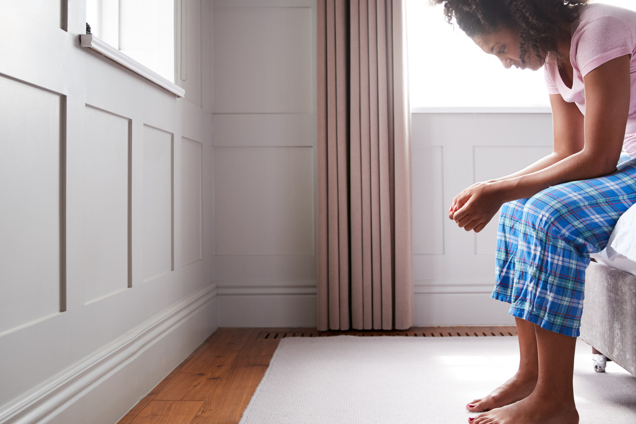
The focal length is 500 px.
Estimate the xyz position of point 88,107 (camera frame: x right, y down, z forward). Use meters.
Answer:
(-0.55, -0.25, 1.24)

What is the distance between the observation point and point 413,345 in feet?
6.35

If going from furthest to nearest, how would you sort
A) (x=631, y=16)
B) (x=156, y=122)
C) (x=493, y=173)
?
(x=493, y=173) > (x=156, y=122) > (x=631, y=16)

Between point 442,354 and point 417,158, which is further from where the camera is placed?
point 417,158

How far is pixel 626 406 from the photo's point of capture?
1.23m

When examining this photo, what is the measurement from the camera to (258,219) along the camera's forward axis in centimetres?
234

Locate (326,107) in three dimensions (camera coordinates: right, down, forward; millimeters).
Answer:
(39, -464, 2197)

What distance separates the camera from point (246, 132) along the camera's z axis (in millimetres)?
2328

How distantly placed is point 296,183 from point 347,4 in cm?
84

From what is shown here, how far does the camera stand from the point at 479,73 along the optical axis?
243cm

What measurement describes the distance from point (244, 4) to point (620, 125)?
1.80 m

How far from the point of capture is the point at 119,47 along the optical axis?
1879mm

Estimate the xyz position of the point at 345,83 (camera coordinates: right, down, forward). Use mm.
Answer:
(124, -569, 2189)

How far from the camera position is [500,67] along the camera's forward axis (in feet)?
7.67

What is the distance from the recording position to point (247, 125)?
2326 millimetres

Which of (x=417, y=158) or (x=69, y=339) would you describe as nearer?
(x=69, y=339)

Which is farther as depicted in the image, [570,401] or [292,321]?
[292,321]

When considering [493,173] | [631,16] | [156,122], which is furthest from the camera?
[493,173]

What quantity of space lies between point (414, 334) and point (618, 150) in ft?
4.15

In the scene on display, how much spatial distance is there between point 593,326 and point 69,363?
1243 mm

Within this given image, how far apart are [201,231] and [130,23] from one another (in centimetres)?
85

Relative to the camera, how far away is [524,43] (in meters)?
1.16

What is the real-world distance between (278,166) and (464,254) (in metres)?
0.95
